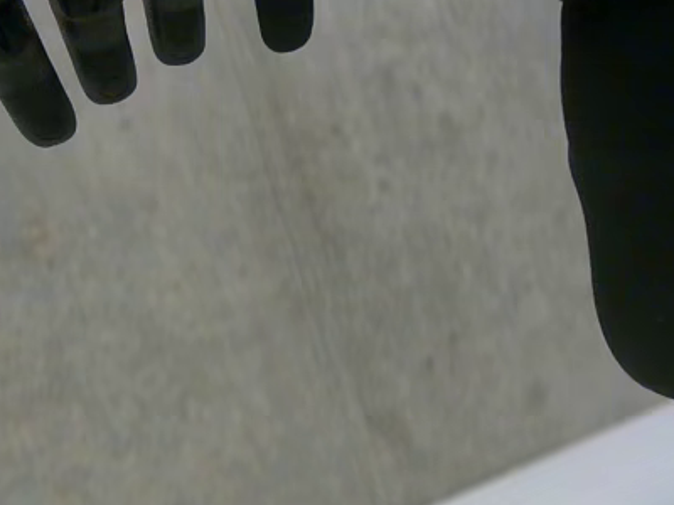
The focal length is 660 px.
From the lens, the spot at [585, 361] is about 78.8 centimeters away.
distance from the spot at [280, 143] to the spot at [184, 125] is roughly 10.1 centimeters
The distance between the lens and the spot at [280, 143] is 70.4 centimeters.
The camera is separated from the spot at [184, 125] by 67.7 centimeters.
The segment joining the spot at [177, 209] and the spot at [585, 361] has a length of 50.0 centimeters.
